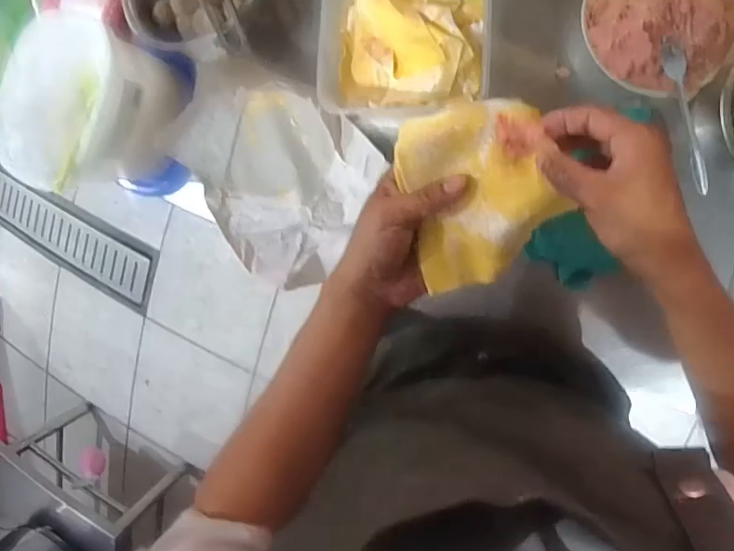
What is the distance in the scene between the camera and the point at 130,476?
2.047m

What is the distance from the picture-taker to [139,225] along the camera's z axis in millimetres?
1778

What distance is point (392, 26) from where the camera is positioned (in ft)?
1.743

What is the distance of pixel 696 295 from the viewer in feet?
1.039

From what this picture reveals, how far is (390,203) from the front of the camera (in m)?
0.406

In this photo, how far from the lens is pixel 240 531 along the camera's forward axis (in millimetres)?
350

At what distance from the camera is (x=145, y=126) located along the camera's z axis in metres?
0.546

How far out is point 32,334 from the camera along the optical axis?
6.569 ft

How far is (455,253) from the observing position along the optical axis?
426mm
